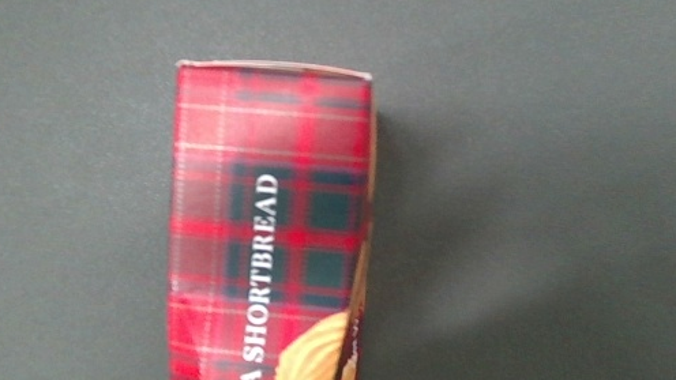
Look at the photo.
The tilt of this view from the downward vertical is 4°.
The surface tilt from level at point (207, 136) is 6°.
